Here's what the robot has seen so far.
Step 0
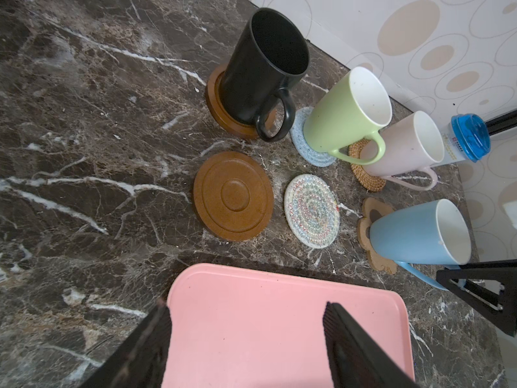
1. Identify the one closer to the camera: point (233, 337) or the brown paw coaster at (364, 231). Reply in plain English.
The closer one is point (233, 337).
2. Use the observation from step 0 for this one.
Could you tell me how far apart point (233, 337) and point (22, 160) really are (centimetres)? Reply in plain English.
approx 26.2 centimeters
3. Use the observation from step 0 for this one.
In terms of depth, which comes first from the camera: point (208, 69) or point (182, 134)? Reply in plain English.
Point (182, 134) is closer to the camera.
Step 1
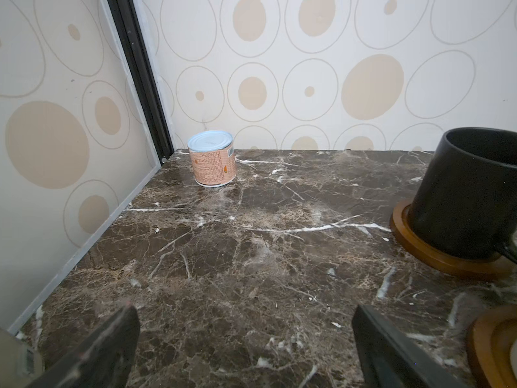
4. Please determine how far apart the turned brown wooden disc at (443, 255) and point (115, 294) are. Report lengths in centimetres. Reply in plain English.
Best guess: 33.5 centimeters.
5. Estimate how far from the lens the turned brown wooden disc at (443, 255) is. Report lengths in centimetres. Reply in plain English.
It's roughly 22.9 centimeters from the lens.
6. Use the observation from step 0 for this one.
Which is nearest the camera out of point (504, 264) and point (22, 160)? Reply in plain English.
Pretty sure it's point (22, 160).
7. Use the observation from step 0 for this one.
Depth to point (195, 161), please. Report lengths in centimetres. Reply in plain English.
About 26.7 centimeters.
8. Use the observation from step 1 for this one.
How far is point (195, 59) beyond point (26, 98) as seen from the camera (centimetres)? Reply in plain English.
About 17.1 centimeters.
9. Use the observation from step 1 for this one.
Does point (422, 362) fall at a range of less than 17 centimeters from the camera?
Yep
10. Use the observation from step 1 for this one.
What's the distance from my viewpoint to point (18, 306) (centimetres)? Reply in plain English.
Looks like 22.8 centimeters.
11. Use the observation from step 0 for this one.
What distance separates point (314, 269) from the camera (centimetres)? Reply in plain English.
The depth is 31.6 centimeters.
